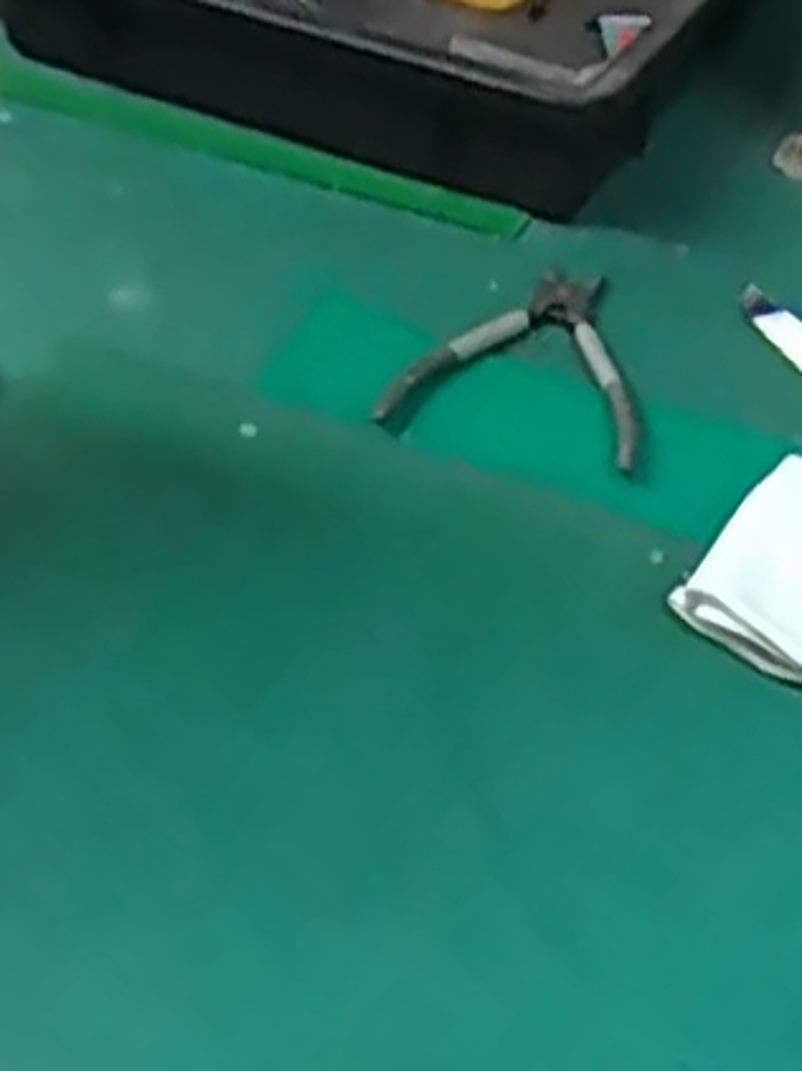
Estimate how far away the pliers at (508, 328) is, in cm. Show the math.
Opposite edges: (371, 413), (640, 415)
True span parallel to the image plane ≈ 11.7 cm
Span in pixels = √((640 − 371)² + (415 − 413)²) = 269 px
Focal length ≈ 1640 px
Distance = focal length × true span ÷ span in pixels = 1640 × 11.7 ÷ 269 = 71.3 cm
